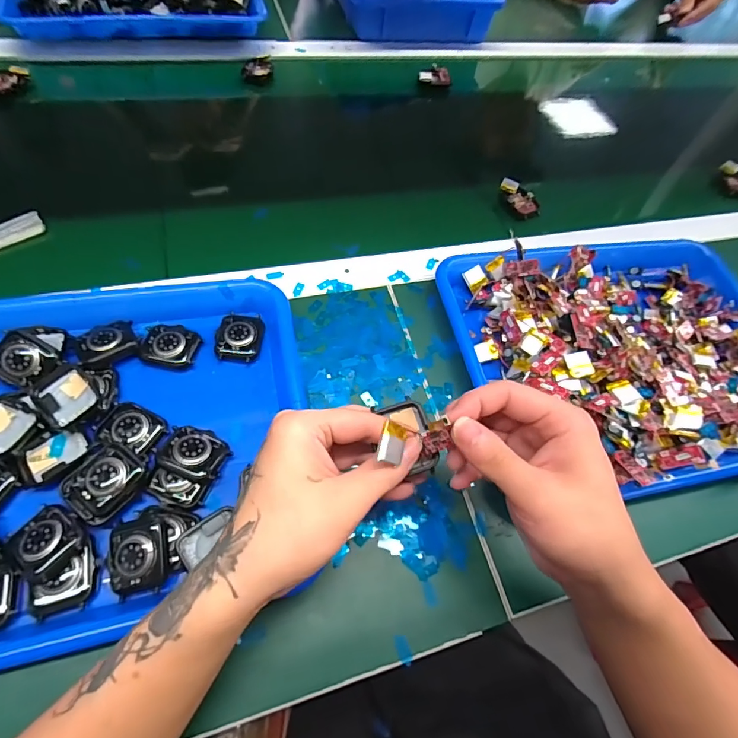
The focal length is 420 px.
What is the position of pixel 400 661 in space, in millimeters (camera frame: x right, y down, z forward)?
(20, 192, 274)

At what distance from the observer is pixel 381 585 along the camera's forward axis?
29.4 cm

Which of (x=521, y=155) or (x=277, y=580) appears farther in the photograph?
(x=521, y=155)

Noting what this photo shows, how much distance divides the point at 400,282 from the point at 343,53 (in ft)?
1.46

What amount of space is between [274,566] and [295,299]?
0.26 m

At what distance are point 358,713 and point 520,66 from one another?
4.526 ft

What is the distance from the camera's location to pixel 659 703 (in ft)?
0.83

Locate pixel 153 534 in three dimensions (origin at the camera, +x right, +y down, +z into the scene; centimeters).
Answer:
(-13.8, 10.7, 26.9)

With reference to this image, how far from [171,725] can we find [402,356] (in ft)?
0.95

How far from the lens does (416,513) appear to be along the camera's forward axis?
0.32m

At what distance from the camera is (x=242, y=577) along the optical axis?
19.8 centimetres

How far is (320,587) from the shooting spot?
0.29m

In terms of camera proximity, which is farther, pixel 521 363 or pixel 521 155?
pixel 521 155

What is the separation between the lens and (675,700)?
0.805 feet

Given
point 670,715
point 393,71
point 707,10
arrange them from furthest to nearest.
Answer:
1. point 707,10
2. point 393,71
3. point 670,715

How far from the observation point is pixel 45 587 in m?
0.25

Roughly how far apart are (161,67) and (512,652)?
795 mm

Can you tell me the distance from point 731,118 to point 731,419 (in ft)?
3.11

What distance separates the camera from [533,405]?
0.24 meters

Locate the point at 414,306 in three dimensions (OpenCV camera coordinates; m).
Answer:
(0.045, -0.062, 0.414)

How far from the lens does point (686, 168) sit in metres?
1.02

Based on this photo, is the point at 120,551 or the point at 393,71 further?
the point at 393,71

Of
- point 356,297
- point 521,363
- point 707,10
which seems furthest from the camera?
point 707,10
